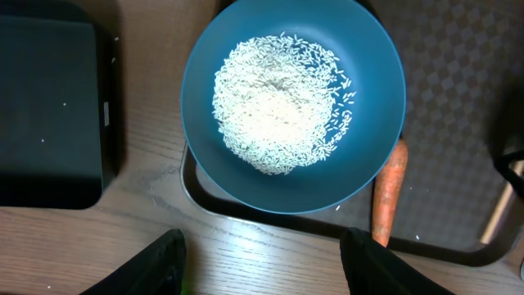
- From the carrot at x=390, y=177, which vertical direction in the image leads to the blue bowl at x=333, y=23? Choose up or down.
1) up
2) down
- 1) up
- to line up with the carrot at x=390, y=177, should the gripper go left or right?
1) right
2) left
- 1) right
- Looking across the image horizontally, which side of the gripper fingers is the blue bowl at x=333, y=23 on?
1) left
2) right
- 2) right
